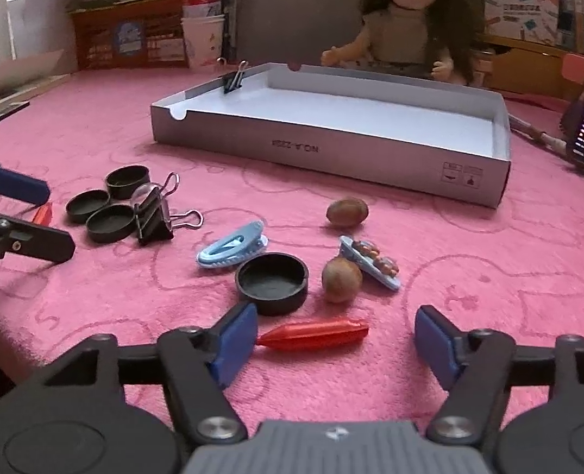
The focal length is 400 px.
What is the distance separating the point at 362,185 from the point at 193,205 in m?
0.116

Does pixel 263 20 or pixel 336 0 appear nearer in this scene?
pixel 336 0

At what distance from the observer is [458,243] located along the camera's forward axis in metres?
0.217

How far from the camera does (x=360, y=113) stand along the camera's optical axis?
0.411 metres

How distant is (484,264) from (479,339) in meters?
0.123

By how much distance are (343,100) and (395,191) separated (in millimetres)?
229

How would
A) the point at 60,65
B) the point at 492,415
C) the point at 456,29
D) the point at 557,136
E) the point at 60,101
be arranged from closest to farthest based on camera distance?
the point at 492,415 < the point at 557,136 < the point at 456,29 < the point at 60,101 < the point at 60,65

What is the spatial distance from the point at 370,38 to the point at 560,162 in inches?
12.98

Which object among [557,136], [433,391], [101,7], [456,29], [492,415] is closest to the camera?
[492,415]

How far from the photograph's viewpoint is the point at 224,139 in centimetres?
31.5

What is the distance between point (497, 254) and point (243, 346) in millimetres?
156

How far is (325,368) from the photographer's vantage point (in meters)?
0.153

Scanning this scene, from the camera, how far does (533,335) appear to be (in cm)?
15.6

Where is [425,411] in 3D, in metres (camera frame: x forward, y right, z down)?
(0.132, 0.047, 0.064)

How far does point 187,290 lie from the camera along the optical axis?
0.632 ft

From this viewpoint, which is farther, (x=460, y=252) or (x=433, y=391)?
(x=460, y=252)

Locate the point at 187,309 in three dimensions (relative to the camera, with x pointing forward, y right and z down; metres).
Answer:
(0.182, -0.049, 0.034)

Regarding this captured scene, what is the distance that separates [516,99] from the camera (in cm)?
50.4

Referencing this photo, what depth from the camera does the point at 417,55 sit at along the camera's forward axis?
48.5 cm

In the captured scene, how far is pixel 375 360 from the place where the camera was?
0.508 ft

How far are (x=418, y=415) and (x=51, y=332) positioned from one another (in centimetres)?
16.5

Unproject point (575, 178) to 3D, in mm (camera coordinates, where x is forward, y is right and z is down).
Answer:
(290, 247, -49)
